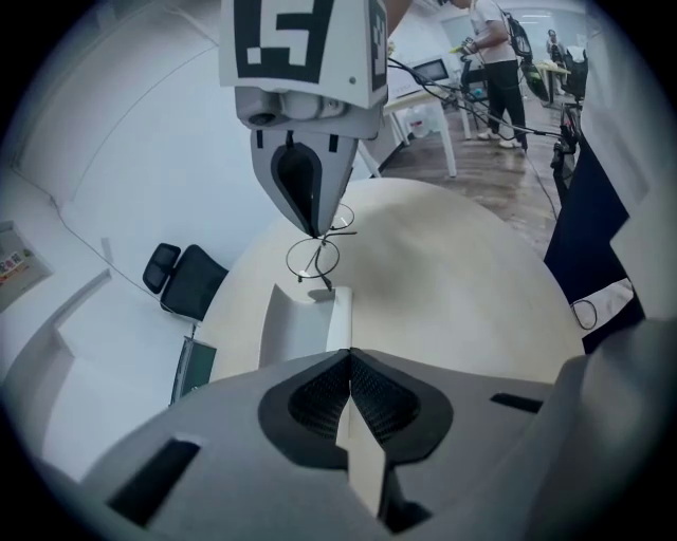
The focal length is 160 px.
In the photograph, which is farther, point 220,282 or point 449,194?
point 220,282

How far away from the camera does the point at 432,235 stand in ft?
0.581

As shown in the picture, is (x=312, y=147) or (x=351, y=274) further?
(x=351, y=274)

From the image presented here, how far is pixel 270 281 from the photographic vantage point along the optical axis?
342mm

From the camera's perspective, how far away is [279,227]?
0.501 meters

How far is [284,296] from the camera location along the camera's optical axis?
0.201 metres

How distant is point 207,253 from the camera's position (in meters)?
0.980

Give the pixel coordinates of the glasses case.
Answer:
(297,329)

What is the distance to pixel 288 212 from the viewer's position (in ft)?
0.494

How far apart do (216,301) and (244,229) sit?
75.0 centimetres

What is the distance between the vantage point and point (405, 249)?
0.188 meters

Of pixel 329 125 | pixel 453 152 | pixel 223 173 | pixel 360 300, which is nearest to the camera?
pixel 329 125

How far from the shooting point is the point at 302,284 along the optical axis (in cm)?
26.8

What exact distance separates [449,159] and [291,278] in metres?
1.608

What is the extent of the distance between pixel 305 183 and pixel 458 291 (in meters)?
0.184

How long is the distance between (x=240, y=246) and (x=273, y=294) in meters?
1.198

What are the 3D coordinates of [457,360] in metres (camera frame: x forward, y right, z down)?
(0.104, 0.094, 0.074)

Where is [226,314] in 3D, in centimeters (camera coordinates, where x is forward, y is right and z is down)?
(41.3, -34.8, 13.3)
